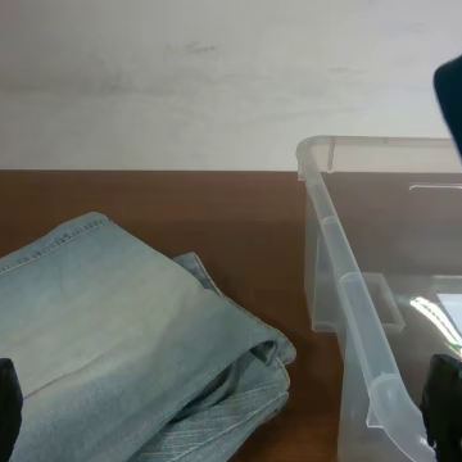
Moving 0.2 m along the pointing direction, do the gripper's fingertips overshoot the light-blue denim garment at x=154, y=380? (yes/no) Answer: Yes.
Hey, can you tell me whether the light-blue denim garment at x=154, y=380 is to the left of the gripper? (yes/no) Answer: Yes.
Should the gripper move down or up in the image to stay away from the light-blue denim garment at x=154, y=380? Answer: Up.
